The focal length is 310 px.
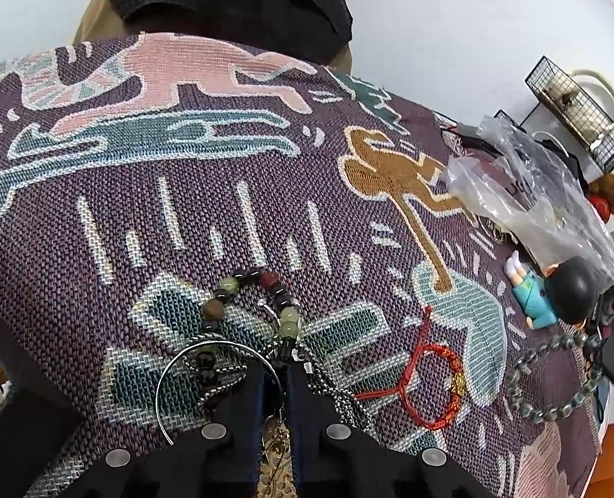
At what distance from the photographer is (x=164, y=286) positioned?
0.130 m

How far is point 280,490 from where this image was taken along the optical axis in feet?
0.310

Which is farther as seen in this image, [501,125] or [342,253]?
[501,125]

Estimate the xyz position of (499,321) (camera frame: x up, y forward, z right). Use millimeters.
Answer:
(-56, 227, 168)

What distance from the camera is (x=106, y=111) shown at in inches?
7.36

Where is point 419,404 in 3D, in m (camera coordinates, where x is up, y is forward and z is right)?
(-0.084, 0.150, 0.065)

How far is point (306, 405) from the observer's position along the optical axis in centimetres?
8.6

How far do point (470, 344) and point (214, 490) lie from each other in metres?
0.198

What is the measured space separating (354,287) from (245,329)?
0.231 feet

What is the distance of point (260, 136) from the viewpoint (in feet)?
0.755

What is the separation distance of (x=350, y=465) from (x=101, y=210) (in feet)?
0.531

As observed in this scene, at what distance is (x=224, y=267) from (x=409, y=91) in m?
1.056

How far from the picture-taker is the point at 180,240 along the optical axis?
148 millimetres

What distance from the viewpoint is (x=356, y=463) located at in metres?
0.060

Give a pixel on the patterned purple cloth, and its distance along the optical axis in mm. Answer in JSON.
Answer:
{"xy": [170, 253], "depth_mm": 141}

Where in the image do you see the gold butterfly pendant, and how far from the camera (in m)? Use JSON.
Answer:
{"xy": [278, 465], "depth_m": 0.100}

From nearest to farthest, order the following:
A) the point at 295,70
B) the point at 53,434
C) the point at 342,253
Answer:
the point at 53,434 < the point at 342,253 < the point at 295,70

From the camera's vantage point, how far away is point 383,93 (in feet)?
1.310
